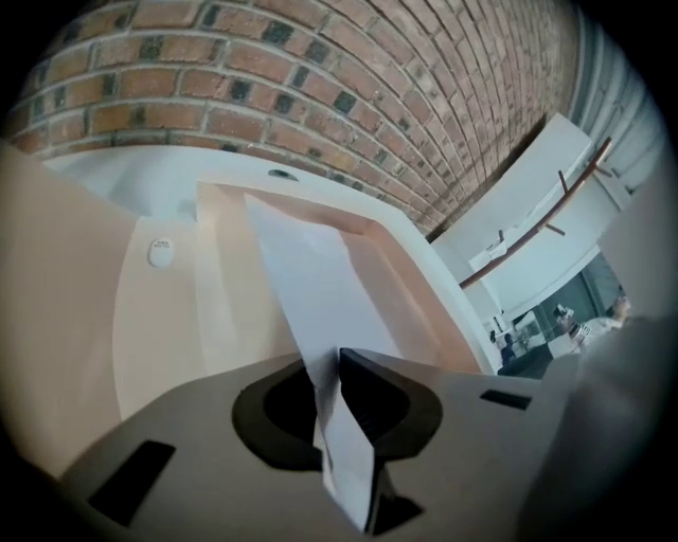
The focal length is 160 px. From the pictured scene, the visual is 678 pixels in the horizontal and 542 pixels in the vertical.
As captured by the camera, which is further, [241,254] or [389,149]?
[389,149]

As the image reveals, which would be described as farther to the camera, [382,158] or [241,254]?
[382,158]

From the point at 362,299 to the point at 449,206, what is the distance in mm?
979

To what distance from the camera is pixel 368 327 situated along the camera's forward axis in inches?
5.98

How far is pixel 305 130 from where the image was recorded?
0.876ft

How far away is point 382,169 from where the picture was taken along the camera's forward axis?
0.431m

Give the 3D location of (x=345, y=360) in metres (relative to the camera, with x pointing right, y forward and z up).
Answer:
(0.006, 0.091, -0.056)

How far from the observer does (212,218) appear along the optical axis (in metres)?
0.130

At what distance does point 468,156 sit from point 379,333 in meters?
0.824

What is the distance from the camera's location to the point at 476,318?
356mm

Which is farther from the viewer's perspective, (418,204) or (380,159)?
(418,204)

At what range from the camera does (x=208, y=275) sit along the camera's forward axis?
0.109 metres

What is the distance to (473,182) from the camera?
660 millimetres

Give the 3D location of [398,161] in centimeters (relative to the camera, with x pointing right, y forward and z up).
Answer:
(19.2, 41.9, 33.5)

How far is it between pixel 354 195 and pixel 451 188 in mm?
621

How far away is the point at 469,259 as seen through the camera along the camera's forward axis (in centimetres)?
78.3

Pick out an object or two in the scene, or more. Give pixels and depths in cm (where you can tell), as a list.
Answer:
- folder (211,318): 8.9 cm
- sheet (302,274)

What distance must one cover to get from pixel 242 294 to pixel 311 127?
1.152ft
